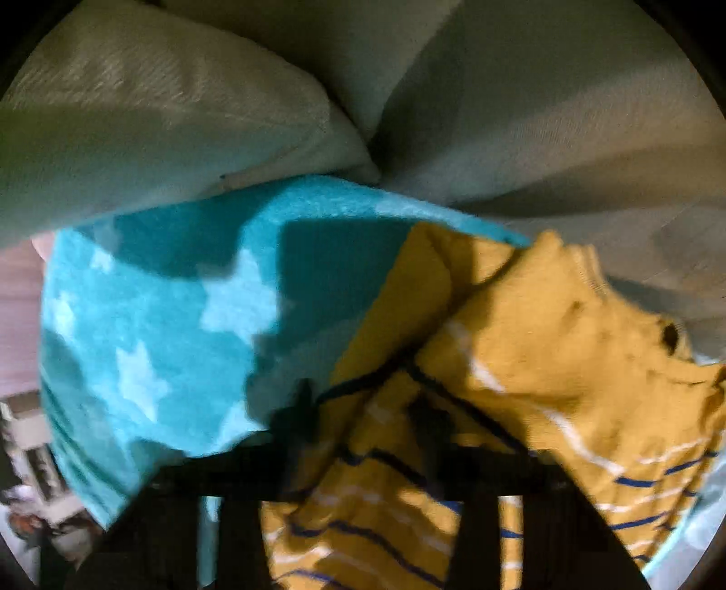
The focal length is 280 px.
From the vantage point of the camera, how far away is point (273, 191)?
0.129 metres

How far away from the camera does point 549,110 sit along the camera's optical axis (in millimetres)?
61

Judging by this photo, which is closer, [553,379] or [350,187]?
[553,379]

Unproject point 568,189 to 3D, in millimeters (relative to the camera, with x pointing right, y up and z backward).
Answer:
(104, 61, -100)

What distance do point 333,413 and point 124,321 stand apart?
0.159 meters

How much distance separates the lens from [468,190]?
13.8 cm

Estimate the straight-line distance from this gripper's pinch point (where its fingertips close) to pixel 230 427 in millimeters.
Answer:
77

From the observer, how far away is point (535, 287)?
93 mm

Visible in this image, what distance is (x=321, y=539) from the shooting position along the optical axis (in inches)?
3.74

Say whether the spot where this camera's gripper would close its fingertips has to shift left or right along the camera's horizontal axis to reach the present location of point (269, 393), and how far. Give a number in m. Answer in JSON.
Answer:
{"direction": "left", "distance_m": 0.045}

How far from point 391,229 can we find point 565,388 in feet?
0.357

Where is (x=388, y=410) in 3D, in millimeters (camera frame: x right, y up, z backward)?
(11, -36, -97)

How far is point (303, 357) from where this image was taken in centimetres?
12.9

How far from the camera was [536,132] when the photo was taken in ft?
0.253

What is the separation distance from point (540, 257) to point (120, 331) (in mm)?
249

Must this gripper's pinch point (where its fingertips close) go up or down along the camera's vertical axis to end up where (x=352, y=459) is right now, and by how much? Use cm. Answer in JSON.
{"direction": "down", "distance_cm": 2.1}

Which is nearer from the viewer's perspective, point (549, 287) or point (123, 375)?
point (549, 287)

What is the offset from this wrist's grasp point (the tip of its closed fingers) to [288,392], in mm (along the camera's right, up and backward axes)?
(-35, -3, 0)

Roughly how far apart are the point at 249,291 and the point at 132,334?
101mm

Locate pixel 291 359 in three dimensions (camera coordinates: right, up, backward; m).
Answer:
(-0.032, -0.022, -0.129)

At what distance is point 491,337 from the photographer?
92 millimetres

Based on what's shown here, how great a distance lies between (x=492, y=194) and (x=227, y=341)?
0.163m

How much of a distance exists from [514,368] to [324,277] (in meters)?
0.091

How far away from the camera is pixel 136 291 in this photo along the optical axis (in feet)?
0.458
